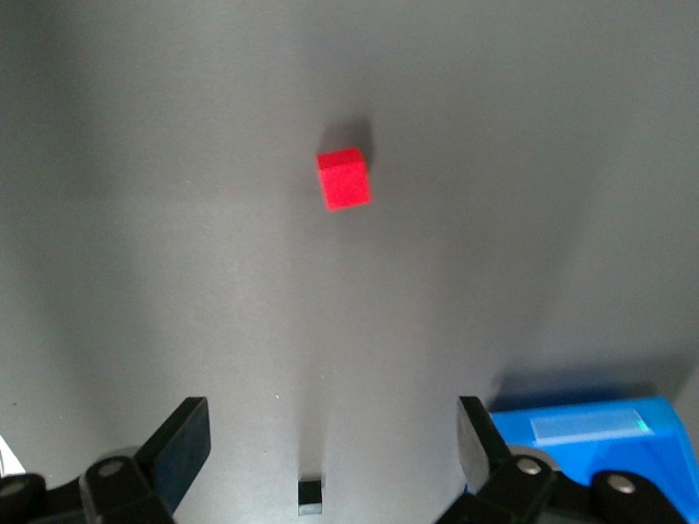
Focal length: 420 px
Operator: Before I do anything, I need to know how wide the red cube @ x=343, y=171 is. A rough figure will do. Use a full sentence.
Robot: A gripper closing on the red cube @ x=343, y=171 needs an opening of about 4 cm.
